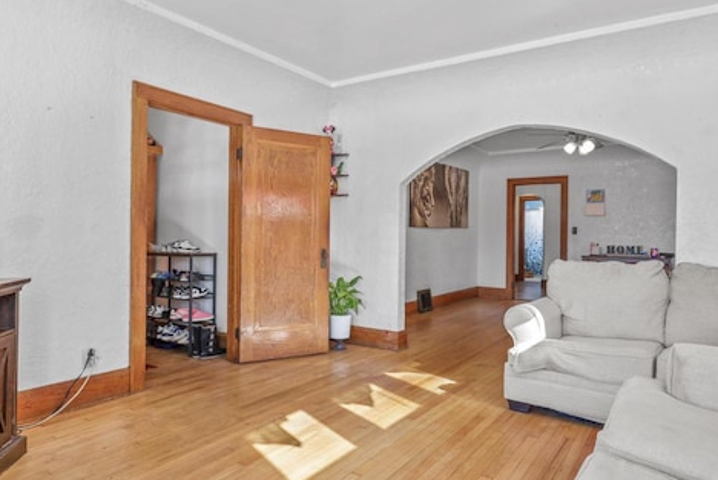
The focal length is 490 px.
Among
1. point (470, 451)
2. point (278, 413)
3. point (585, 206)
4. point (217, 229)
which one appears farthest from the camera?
point (585, 206)

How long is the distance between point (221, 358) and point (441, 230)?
13.6 ft

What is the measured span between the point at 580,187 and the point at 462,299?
2.71 m

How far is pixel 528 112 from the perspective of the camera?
13.3ft

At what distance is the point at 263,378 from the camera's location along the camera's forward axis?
3842mm

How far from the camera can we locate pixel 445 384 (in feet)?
12.0

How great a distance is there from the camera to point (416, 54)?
4.04 m

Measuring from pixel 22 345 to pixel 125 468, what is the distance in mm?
1080

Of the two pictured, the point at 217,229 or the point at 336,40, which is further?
the point at 217,229

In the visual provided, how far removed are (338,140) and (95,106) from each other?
2.46m

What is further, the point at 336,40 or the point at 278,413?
the point at 336,40

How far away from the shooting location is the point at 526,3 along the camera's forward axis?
3077mm

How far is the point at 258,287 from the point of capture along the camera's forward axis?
434 centimetres

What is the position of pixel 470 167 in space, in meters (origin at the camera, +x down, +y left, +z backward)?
(-1.24, -1.92, -8.26)

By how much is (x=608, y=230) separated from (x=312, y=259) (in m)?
5.43

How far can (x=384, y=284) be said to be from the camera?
16.1ft

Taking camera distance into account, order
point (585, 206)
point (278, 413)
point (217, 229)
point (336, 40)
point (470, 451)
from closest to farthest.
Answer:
1. point (470, 451)
2. point (278, 413)
3. point (336, 40)
4. point (217, 229)
5. point (585, 206)

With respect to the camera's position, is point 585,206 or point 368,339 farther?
point 585,206

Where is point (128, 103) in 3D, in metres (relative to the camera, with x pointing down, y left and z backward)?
(-0.93, 1.56, -3.40)

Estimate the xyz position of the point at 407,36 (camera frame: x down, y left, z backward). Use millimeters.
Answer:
(-1554, -373, -3679)

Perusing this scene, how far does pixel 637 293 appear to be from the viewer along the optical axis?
315cm

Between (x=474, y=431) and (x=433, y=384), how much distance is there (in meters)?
0.90

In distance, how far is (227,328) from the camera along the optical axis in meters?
4.45
